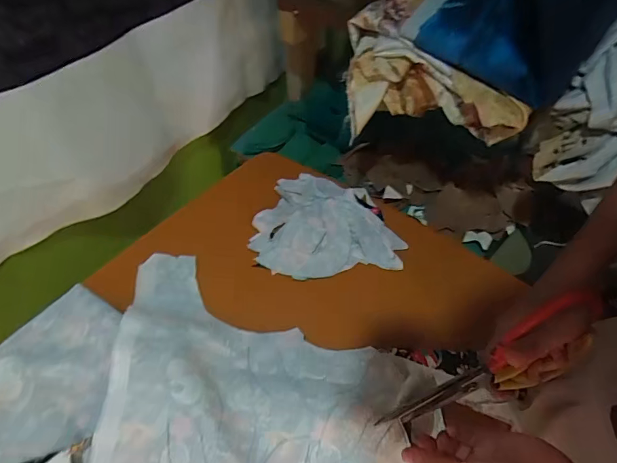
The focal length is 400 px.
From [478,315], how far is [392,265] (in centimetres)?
12.1

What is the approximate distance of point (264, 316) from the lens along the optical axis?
506 millimetres

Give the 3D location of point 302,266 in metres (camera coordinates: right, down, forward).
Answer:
(-0.007, 0.044, 0.509)

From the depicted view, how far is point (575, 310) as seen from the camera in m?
0.311

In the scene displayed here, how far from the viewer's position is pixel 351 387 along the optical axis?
1.295 ft

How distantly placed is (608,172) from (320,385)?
392 millimetres

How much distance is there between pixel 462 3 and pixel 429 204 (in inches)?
12.54

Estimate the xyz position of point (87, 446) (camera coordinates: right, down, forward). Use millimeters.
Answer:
(-198, 193, 369)

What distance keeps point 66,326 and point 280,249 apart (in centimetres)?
24.8

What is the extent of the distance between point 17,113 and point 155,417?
15.02 inches

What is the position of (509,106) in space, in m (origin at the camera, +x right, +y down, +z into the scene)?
(0.230, -0.143, 0.453)

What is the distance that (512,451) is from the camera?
281 mm

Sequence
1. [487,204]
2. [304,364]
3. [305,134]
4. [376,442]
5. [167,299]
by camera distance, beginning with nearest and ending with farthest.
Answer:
[376,442]
[304,364]
[167,299]
[487,204]
[305,134]

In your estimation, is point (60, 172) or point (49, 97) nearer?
point (49, 97)

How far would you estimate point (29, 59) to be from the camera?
468mm

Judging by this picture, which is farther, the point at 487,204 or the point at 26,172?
the point at 487,204

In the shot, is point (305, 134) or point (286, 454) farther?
point (305, 134)

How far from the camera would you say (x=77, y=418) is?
38.8 centimetres

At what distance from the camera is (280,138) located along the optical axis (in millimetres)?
775

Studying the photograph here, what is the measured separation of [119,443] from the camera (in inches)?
14.14

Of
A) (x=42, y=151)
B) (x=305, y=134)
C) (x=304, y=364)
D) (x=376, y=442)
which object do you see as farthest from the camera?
(x=305, y=134)

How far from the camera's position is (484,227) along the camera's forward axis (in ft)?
2.195

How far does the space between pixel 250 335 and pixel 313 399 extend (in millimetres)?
109
